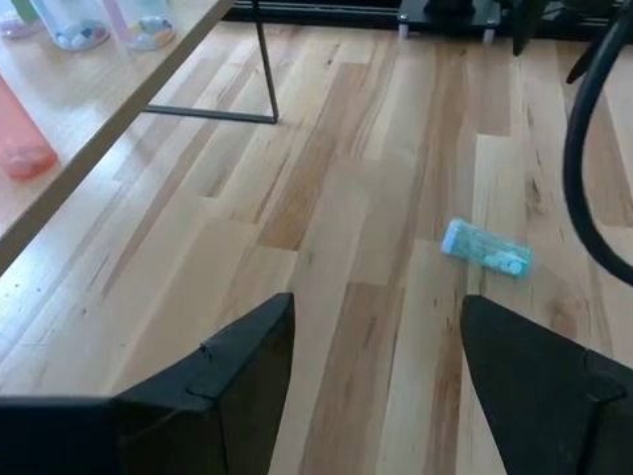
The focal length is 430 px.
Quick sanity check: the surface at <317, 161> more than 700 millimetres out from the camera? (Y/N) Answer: N
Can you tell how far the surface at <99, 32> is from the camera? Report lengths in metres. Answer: 0.279 metres
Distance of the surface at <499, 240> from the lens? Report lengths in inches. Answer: 12.0 inches
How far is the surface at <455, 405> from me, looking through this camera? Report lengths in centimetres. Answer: 25.7 centimetres
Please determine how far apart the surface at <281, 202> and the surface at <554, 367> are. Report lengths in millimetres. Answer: 324 millimetres
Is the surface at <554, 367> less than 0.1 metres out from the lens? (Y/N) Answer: Y
